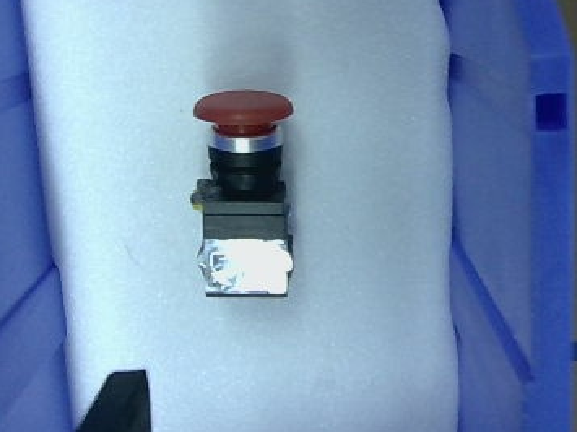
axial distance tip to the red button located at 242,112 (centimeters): 12
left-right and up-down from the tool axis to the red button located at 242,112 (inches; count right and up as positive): [-2, 2]
